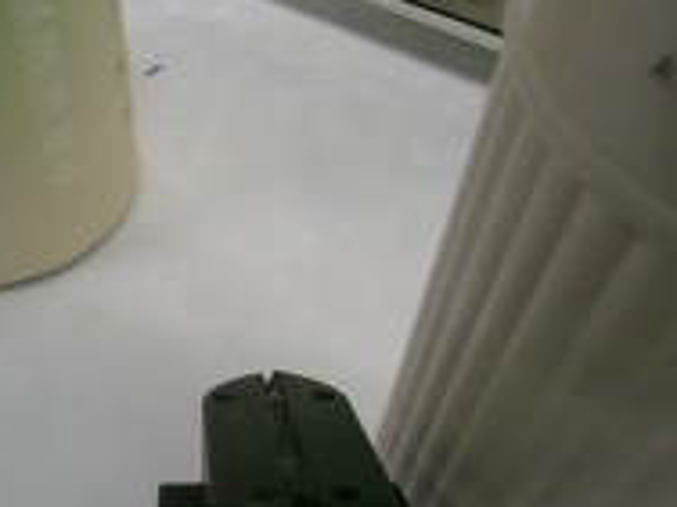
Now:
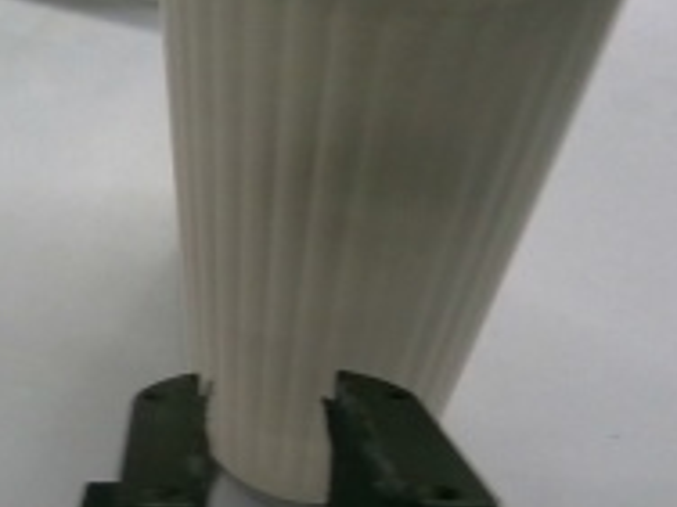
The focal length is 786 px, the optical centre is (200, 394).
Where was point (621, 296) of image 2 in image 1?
out of view
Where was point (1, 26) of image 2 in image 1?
[425, 105]
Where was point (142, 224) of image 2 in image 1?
hidden
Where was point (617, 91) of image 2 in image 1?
out of view
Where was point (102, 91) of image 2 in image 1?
hidden
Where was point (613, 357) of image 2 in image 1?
out of view
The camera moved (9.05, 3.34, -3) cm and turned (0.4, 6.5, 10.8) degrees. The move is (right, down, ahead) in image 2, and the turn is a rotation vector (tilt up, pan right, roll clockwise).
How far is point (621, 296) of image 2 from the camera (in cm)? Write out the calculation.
In image 1: out of view, so can't triangulate
Estimated depth ~ 19.3 cm
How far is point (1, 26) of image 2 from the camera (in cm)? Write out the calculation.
In image 1: (425, 105)
Lens distortion: small
With the camera's turn undone = (425, 105) rotated by (-0.4, -6.5, -10.8) degrees = (276, 89)
Disparity in x = 276 - 1 = 275 px
Pixels from centre = 276 - 200 = 76 px
Depth = (focal length * move right - pixels from centre * move ahead) / disparity = (786 * 9.05 - 76 * (-3)) / 275 = (7113.3 - (-228)) / 275 = 7341.3 / 275 = 26.7 cm
